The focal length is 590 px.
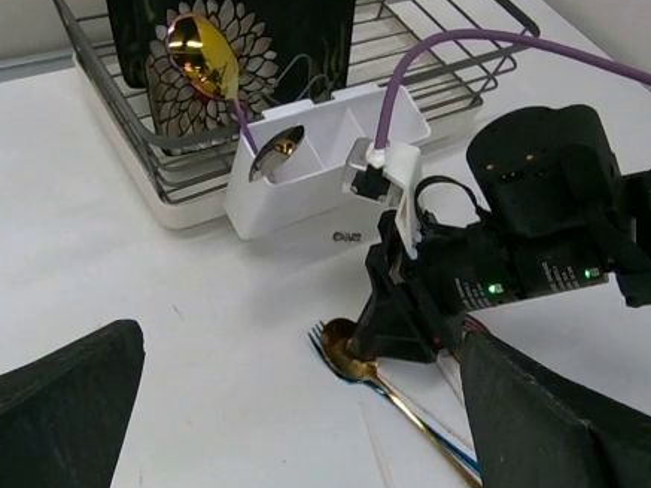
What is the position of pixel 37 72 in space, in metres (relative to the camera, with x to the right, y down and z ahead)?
(-0.302, -0.180, 0.617)

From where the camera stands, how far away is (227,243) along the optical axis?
527 mm

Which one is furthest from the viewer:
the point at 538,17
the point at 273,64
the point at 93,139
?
the point at 538,17

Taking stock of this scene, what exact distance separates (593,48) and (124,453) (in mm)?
828

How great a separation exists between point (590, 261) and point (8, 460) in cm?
33.0

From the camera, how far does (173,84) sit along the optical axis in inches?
18.57

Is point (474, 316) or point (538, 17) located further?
point (538, 17)

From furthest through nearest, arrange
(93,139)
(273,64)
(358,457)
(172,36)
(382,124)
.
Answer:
(93,139)
(273,64)
(358,457)
(382,124)
(172,36)

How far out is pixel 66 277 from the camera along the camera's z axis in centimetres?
47.4

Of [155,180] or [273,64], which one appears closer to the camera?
[155,180]

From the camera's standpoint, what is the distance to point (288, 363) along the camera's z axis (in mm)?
470

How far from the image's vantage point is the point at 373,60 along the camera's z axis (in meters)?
0.67

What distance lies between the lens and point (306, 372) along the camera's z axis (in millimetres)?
468

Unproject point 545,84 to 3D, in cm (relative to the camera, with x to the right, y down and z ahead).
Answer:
(29.1, -21.1, 78.2)

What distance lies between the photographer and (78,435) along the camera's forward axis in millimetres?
111

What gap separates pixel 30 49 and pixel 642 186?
60.8 centimetres

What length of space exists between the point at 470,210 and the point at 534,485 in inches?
21.14

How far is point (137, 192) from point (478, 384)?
466 mm

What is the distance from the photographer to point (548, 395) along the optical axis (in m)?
0.10

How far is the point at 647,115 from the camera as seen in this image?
78.9cm

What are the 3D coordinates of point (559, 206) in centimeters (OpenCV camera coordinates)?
(12.9, -2.1, 32.5)

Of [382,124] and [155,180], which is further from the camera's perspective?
[155,180]

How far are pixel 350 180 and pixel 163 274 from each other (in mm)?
207
